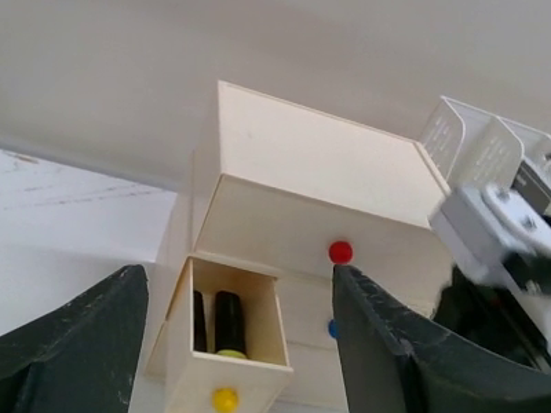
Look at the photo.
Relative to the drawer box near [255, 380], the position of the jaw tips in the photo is higher.
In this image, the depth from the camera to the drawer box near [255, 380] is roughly 38 cm.
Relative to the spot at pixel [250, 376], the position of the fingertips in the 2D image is higher.
